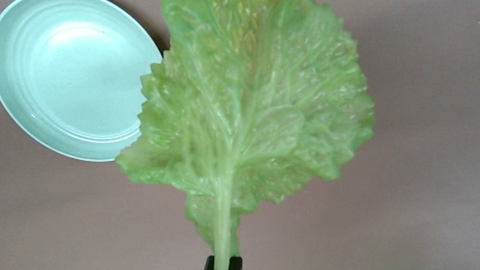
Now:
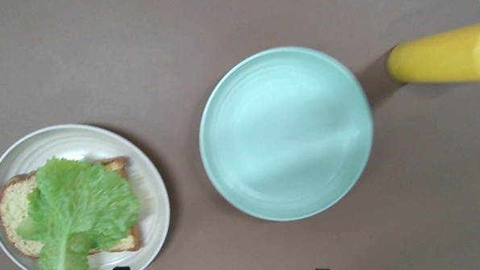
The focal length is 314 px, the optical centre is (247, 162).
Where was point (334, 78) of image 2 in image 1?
[132, 27]
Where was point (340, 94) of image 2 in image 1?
[142, 45]
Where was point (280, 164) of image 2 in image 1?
[89, 108]
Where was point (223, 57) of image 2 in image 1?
out of view
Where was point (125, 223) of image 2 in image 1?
out of view
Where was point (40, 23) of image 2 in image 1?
out of view
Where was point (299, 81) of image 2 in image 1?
[99, 25]
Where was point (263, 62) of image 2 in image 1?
[51, 1]
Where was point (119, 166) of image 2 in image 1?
out of view
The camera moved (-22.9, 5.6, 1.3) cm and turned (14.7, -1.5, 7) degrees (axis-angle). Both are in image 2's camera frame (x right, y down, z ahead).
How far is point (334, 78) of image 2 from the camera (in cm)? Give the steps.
Match in image 1: (132, 27)
Lens distortion: small
With the camera's turn undone = (132, 27) rotated by (-14.7, 1.5, -7) degrees = (139, 128)
Shift in x = 139 - 334 = -195 px
Pixels from centre = 139 - 247 = -108 px
Depth = (focal length × move right - pixels from centre × move ahead) / shift = (314 × (-22.9) - (-108) × 1.3) / (-195) = (-7190.6 - (-140.4)) / (-195) = -7050.2 / (-195) = 36.2 cm
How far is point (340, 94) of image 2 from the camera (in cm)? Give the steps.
Match in image 1: (142, 45)
Lens distortion: small
With the camera's turn undone = (142, 45) rotated by (-14.7, 1.5, -7) degrees = (149, 143)
Shift in x = 149 - 340 = -191 px
Pixels from centre = 149 - 247 = -98 px
Depth = (focal length × move right - pixels from centre × move ahead) / shift = (314 × (-22.9) - (-98) × 1.3) / (-191) = (-7190.6 - (-127.4)) / (-191) = -7063.2 / (-191) = 37.0 cm
